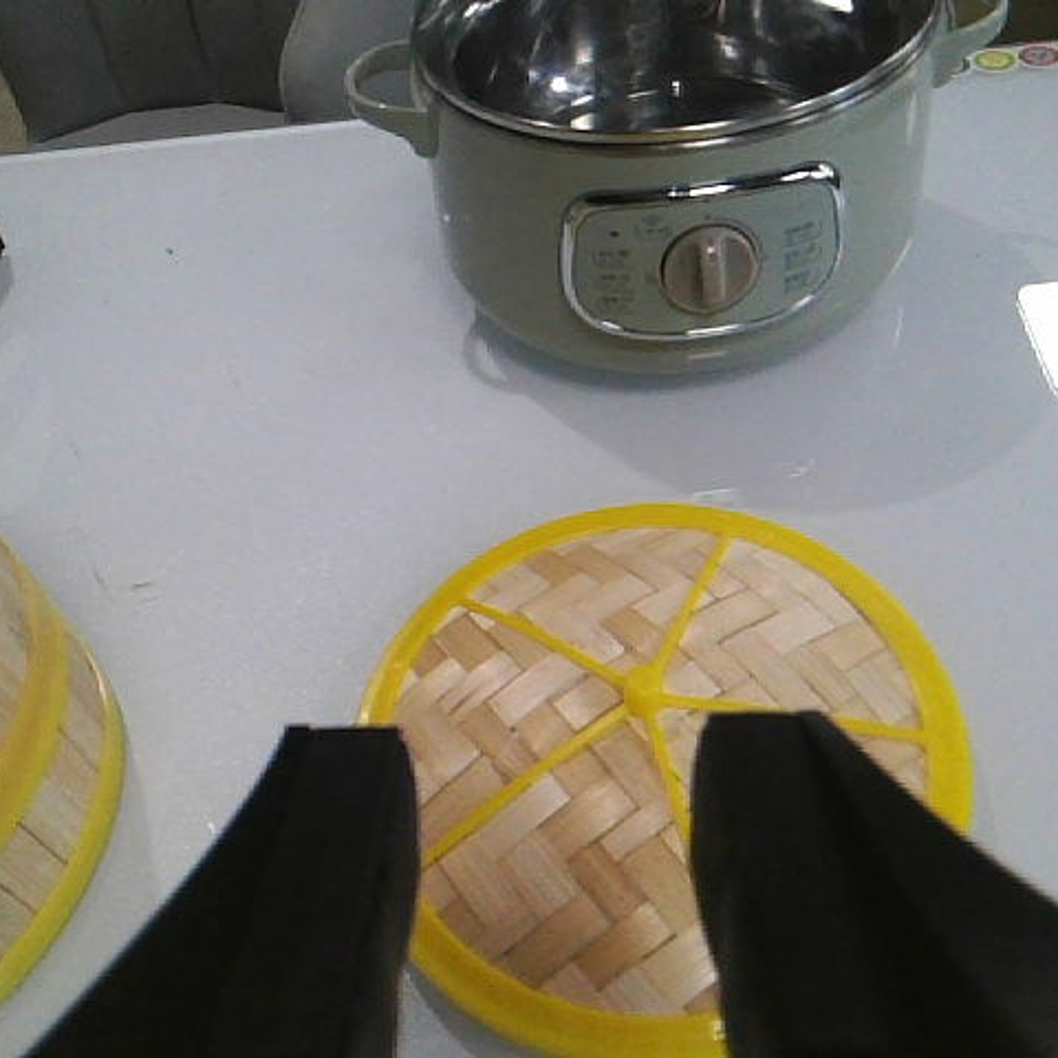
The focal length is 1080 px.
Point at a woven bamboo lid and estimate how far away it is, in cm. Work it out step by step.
Location: (552, 684)
Endpoints: (421, 968), (852, 567)
Apparent size = √((852 − 421)² + (968 − 567)²) = 589 px
Real size ≈ 22.1 cm
Depth = focal length × real size / apparent size = 1080 × 22.1 / 589 = 40.5 cm
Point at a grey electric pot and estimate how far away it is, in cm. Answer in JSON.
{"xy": [679, 181], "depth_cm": 44.1}
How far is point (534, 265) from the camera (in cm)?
49.3
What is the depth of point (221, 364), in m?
0.598
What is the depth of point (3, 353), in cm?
62.9
